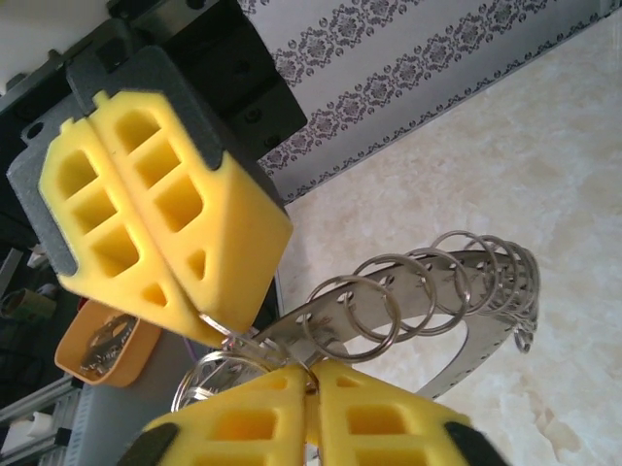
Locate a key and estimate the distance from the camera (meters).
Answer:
(97,351), 0.816 meters

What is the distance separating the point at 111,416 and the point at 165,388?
134 millimetres

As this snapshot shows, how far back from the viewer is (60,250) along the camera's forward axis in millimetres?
92

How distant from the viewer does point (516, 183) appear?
536 millimetres

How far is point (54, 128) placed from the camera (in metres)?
0.101

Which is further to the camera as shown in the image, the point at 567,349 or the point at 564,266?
the point at 564,266

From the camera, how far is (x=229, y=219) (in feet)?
0.281

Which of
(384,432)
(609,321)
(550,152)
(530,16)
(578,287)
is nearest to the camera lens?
(384,432)

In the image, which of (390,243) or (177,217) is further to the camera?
(390,243)

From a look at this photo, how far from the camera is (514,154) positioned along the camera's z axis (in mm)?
564

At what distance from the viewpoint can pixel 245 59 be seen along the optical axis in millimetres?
129

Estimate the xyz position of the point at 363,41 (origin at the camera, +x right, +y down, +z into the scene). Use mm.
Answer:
(90, -335, 649)

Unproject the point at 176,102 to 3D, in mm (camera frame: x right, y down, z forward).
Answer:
(-33, -33, 92)

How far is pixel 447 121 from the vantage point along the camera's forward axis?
67.8 cm

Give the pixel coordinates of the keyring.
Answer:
(481, 339)

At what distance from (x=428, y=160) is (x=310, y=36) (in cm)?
28.5

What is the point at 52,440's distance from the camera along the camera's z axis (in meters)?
0.732

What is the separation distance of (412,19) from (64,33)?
2.139ft

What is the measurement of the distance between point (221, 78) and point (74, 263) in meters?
0.077
